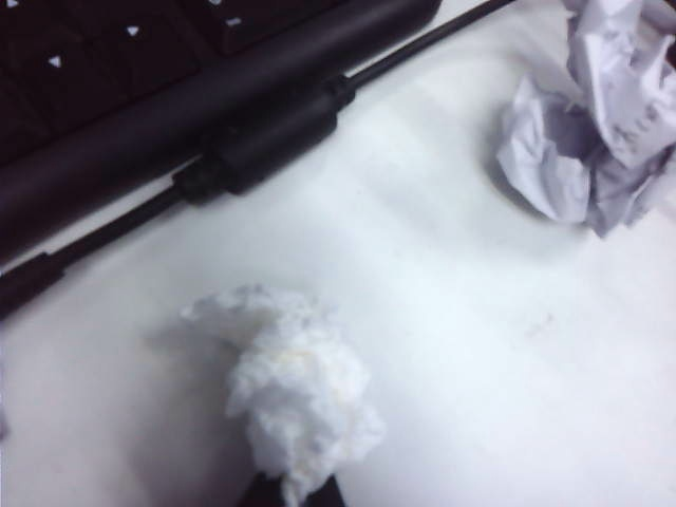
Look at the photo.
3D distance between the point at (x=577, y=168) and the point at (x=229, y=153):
84 mm
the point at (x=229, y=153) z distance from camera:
118 mm
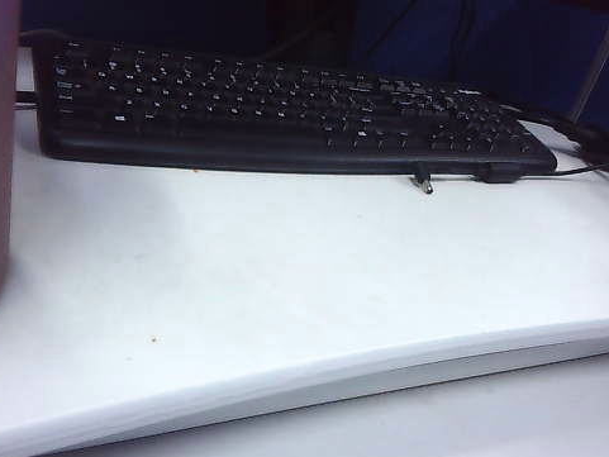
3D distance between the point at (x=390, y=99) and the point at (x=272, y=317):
313 mm
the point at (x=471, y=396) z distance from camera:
325 mm
